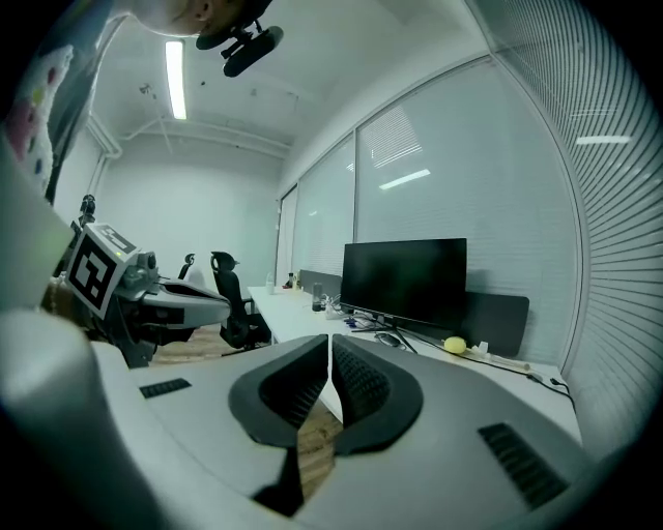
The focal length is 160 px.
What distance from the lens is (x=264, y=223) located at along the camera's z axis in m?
3.064

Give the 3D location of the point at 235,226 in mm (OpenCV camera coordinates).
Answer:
(-1870, -671, 2730)

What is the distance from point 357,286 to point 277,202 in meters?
3.082

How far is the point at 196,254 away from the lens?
7.535 ft

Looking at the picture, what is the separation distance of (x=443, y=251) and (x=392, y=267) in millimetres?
245

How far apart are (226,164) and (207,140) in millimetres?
689

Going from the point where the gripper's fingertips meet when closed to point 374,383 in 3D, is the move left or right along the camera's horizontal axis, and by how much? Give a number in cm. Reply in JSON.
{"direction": "right", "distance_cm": 2.8}

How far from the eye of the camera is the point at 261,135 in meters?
2.656

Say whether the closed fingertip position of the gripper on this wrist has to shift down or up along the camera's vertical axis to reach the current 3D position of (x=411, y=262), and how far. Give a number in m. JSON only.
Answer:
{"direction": "up", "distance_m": 0.045}

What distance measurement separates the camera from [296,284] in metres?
1.897

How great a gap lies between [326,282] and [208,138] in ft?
11.899

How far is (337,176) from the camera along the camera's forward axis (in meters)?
1.546

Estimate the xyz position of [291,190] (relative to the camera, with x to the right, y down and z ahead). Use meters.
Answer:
(-0.752, -1.299, 2.728)

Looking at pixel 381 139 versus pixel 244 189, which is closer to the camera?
pixel 381 139

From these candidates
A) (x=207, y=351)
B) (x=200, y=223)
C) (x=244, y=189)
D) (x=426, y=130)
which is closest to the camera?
(x=426, y=130)

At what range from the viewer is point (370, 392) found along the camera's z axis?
66mm

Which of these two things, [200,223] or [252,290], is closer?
[252,290]

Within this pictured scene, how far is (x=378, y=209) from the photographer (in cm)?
107.3

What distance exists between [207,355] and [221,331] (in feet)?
1.841

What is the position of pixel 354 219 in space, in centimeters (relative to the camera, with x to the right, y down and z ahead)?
(18.9, -33.9, 126.9)

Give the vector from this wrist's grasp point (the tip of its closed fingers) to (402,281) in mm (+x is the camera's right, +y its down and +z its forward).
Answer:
(330, 41, 573)

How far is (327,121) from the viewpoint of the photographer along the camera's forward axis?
1830mm

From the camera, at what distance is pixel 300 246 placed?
2120mm

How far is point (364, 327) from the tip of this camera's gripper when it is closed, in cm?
76.6

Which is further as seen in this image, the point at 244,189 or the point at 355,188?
the point at 244,189

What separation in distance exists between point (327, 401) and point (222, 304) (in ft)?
1.235

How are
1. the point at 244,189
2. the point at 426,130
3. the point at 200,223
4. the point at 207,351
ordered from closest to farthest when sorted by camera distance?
1. the point at 426,130
2. the point at 207,351
3. the point at 200,223
4. the point at 244,189
